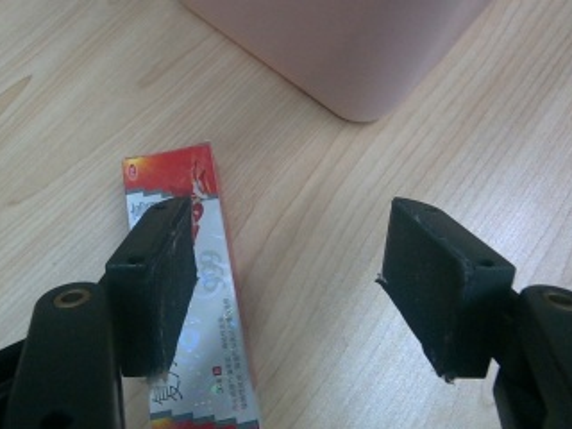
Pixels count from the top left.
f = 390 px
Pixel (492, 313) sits 8 centimeters from the camera.
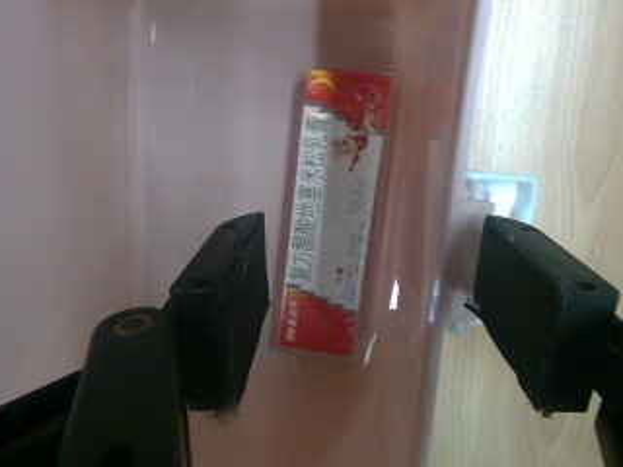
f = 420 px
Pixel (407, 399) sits 25 centimeters from the camera.
